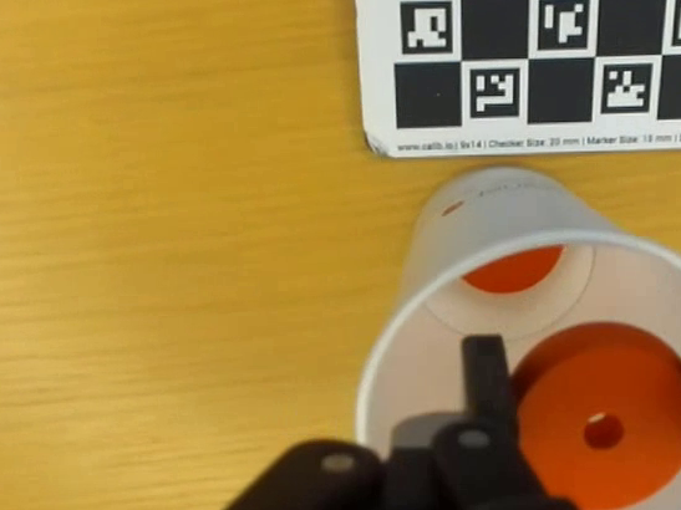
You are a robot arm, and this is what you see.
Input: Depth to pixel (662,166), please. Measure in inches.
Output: Looks like 11.2 in.
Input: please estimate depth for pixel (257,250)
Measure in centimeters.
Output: The depth is 30.5 cm.
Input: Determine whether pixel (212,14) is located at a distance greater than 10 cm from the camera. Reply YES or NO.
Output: YES
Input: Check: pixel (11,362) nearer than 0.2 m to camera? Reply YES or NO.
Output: NO
